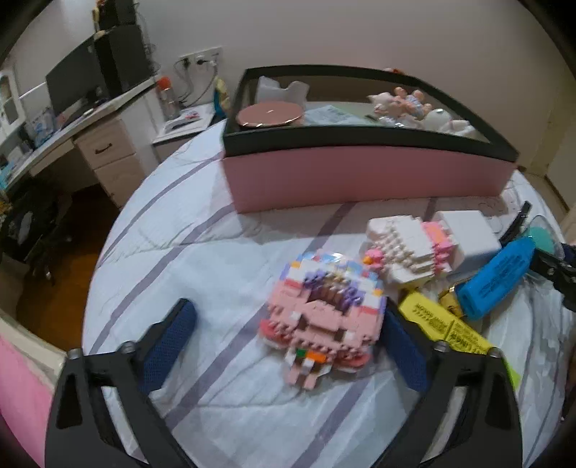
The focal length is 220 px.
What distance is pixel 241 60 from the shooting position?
898 millimetres

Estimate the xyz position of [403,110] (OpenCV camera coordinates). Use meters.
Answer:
(0.139, -0.145, 0.195)

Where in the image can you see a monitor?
(72,90)

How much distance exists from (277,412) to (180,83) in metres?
1.405

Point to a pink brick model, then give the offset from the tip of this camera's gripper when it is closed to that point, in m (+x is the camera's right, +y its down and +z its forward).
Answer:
(320, 313), offset (0.015, -0.004, -0.047)

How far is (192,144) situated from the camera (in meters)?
0.218

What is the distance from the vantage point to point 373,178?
0.135 m

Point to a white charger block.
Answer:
(468,237)

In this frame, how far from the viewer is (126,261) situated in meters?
0.126

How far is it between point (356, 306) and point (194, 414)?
0.091 meters

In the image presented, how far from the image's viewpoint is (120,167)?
0.772m

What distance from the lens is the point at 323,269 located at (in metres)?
0.096

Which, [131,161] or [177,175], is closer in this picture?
[177,175]

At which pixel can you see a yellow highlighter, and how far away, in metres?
(450, 331), 0.079 metres

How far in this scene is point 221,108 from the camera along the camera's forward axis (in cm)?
96.1

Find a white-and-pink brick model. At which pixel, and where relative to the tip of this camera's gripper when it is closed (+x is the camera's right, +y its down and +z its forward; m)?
(407,248), offset (0.061, -0.029, -0.034)

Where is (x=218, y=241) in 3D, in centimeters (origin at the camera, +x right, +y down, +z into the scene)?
(-4.0, 0.3, 13.5)

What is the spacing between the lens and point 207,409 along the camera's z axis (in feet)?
0.245

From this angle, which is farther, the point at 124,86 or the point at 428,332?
the point at 124,86

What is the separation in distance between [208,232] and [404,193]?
14.3 centimetres

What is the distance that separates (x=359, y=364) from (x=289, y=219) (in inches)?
3.80

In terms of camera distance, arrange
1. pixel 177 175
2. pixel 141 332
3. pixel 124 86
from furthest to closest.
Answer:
pixel 124 86, pixel 177 175, pixel 141 332
